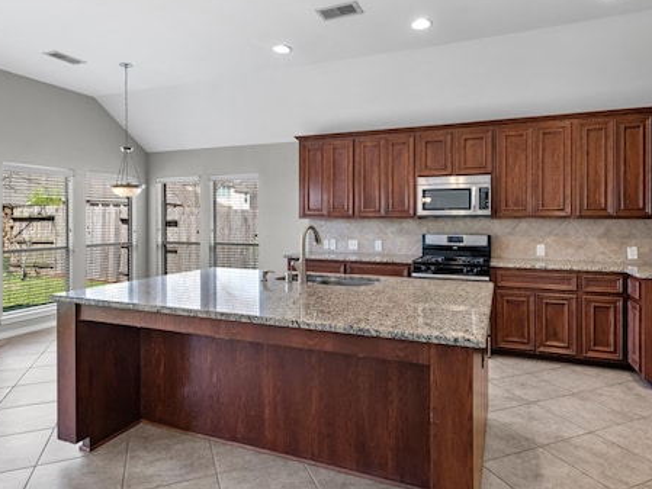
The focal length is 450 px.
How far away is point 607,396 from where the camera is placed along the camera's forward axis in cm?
346

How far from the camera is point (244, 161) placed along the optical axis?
20.7 ft

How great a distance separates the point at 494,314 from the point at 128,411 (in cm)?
331

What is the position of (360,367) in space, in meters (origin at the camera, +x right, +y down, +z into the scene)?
(0.18, 0.62, 2.33)

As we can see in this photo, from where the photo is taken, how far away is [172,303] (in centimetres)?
226

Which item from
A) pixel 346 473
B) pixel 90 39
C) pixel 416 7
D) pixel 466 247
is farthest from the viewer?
pixel 466 247

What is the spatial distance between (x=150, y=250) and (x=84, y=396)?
4735 mm

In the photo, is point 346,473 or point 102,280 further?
point 102,280

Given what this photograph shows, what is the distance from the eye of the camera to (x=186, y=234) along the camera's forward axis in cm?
694

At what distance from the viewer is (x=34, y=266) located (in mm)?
5520

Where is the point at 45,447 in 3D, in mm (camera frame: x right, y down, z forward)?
(-1633, 1181, 2695)

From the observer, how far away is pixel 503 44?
401cm

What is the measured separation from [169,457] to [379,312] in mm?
1522

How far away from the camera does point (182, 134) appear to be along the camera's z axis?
6.42 meters

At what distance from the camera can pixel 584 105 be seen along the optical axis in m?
4.36

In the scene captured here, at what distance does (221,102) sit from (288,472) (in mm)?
4526

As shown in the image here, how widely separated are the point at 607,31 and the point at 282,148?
3.76 metres

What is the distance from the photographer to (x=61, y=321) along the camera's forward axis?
256cm

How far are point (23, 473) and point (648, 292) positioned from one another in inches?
171

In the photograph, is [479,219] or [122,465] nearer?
[122,465]

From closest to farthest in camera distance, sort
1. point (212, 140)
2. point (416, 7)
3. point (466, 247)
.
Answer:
point (416, 7), point (466, 247), point (212, 140)

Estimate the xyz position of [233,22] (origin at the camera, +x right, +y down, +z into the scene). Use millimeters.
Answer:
(-758, -1818, 3666)
